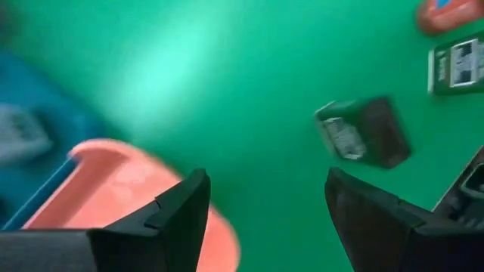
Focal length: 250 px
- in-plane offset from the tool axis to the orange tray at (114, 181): 13.9 centimeters left / 6.7 centimeters down
